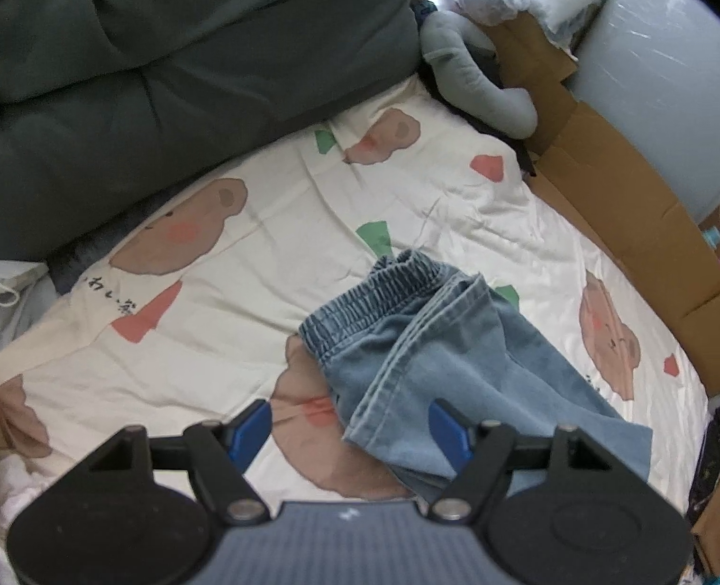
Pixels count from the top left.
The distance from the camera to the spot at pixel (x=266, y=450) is 303 millimetres.
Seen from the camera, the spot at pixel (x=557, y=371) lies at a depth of 412 millimetres.
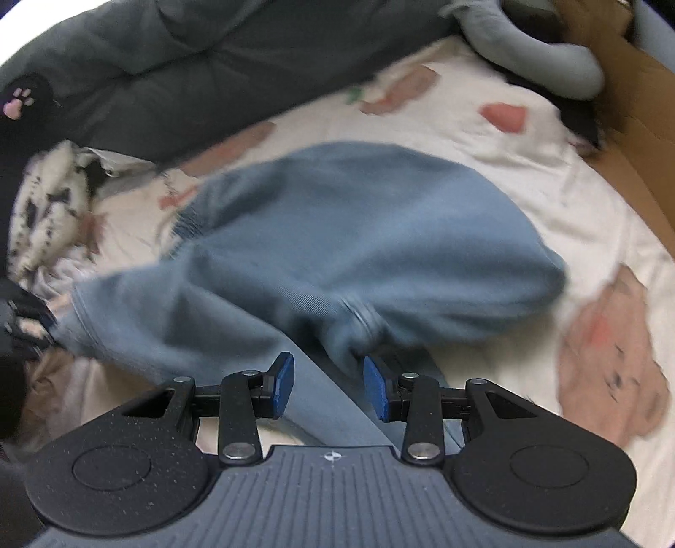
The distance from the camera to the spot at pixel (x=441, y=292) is 240 millimetres.
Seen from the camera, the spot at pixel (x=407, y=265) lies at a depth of 261 millimetres.
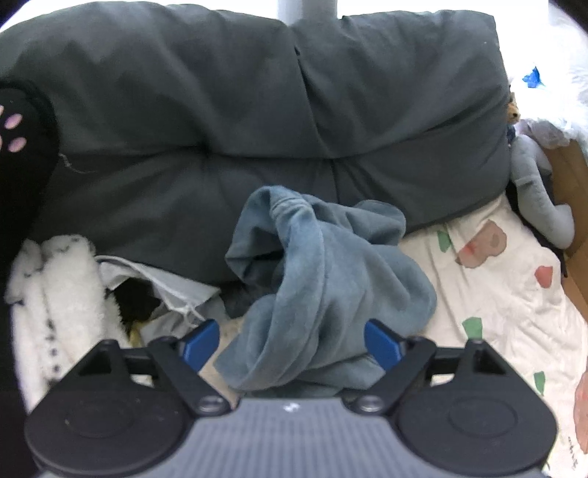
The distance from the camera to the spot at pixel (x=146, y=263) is 347 millimetres.
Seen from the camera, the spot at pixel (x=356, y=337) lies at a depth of 257 millimetres.
